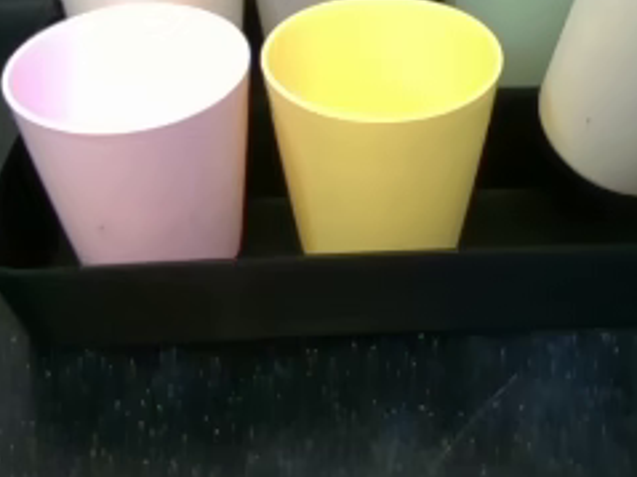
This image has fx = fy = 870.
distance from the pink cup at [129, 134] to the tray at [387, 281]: 91 mm
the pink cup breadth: 65 mm
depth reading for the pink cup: 237 mm
